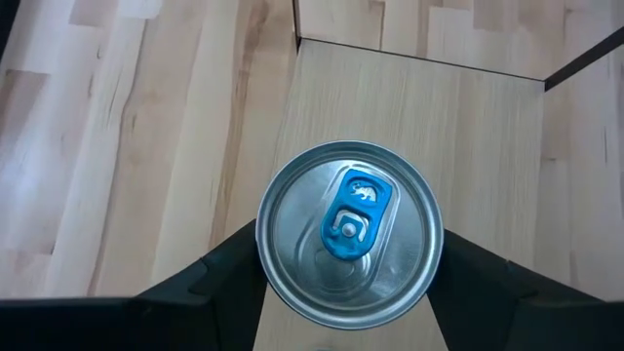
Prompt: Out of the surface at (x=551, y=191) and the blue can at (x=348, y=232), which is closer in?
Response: blue can at (x=348, y=232)

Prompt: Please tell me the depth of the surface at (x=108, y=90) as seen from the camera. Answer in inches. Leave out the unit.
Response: 11.5

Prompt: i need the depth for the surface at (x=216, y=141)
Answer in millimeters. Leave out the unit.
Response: 284

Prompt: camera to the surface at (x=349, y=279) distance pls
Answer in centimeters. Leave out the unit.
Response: 8.7

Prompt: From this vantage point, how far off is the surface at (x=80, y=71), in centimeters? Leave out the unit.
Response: 29.6

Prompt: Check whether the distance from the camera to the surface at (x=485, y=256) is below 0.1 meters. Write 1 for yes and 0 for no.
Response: 1

